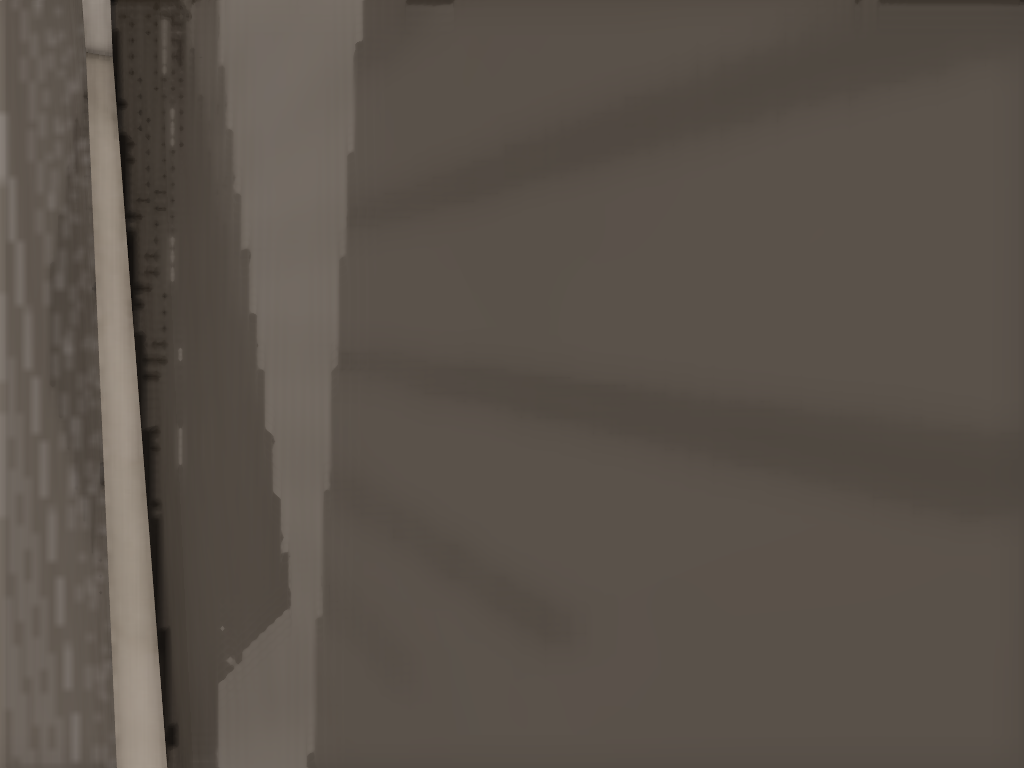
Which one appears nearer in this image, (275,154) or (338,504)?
(338,504)

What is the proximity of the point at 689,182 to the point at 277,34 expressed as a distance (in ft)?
0.42

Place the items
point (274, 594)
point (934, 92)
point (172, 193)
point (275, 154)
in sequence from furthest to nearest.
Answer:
1. point (172, 193)
2. point (274, 594)
3. point (275, 154)
4. point (934, 92)

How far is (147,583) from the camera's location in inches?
40.98

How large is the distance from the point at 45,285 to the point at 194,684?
266 mm

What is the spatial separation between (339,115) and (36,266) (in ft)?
0.81

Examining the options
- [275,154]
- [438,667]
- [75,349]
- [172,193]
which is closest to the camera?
[438,667]

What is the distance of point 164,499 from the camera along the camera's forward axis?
62.0 cm

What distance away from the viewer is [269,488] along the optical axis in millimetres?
171

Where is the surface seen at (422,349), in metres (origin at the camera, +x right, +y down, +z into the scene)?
(-0.011, -0.004, 0.081)

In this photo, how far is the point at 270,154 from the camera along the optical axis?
15.0 cm

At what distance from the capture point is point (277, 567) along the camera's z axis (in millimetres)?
167

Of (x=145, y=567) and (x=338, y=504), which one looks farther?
(x=145, y=567)

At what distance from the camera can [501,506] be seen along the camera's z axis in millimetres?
66

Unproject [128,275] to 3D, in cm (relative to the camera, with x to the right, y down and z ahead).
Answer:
(-80.5, -22.8, 136.0)

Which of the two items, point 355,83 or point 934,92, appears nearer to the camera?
point 934,92

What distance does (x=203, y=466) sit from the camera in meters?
0.31

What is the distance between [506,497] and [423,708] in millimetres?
40

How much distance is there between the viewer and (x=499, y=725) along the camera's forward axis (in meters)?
0.07

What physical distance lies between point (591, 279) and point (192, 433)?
345mm

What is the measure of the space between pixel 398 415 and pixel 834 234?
65 millimetres

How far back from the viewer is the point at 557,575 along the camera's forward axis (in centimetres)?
5.8

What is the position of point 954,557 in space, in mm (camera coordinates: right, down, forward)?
(21, 8, 30)
